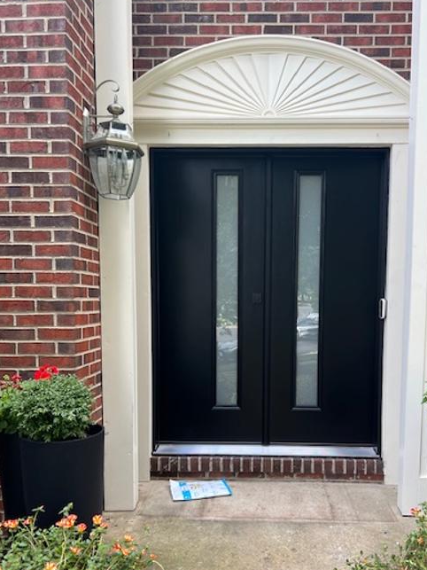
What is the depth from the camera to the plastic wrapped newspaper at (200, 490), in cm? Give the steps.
Opposite edges: (169, 491), (232, 490)
Physical size parallel to the image plane ≈ 39.5 cm
Size in the image = √((232 − 169)² + (491 − 490)²) = 63 px
Focal length ≈ 470 px
Distance = focal length × physical size ÷ size in the image = 470 × 39.5 ÷ 63 = 294.7 cm
